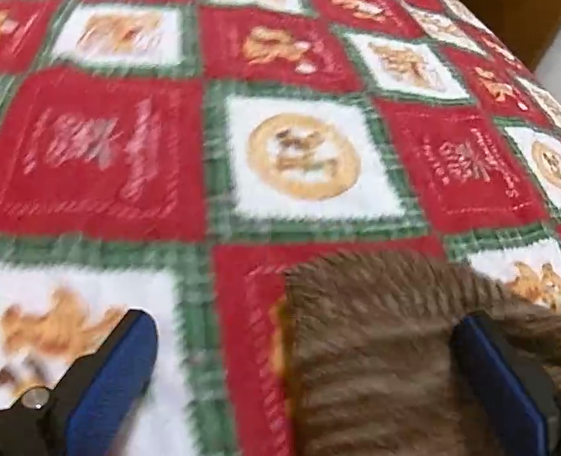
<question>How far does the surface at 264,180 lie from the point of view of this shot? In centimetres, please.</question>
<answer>17.2 centimetres</answer>
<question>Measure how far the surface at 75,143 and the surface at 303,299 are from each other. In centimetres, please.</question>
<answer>11.5 centimetres</answer>
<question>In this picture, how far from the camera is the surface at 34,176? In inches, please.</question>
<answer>5.5 inches</answer>
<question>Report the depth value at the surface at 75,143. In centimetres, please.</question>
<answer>15.3 centimetres</answer>
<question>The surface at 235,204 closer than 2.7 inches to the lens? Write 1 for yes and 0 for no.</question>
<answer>0</answer>
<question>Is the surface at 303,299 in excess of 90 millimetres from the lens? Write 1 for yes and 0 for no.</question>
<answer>1</answer>
